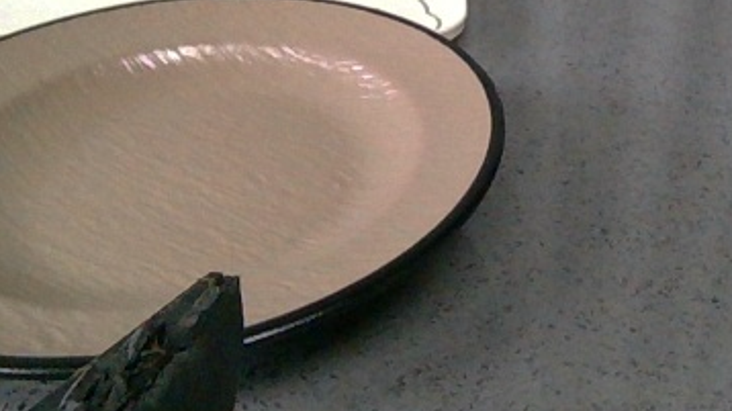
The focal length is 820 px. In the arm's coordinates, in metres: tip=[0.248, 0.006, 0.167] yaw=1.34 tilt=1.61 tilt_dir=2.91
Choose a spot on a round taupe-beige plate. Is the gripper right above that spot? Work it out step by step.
Round taupe-beige plate: pixel (43, 189)
Going straight down, the gripper lands: below the picture
Offset right in the picture ~ -0.172 m
Offset up in the picture ~ 0.170 m
Picture right, in the arm's axes = (cos(yaw), sin(yaw)) = (cos(1.34), sin(1.34)) = (0.229, 0.973)
Picture up, in the arm's axes = (-sin(yaw), cos(yaw)) = (-0.973, 0.229)
Move = offset right * picture right + offset up * picture up = -0.172 * (0.229, 0.973) + 0.170 * (-0.973, 0.229) = (-0.205, -0.128) m
New position = tip + move = (0.248, 0.006) + (-0.205, -0.128) = (0.043, -0.122) m
Distance to move = sqrt((-0.205)**2 + (-0.128)**2) = 0.242 m
Lined up (within 0.02 m)? 0.242 >= 0.02, so no
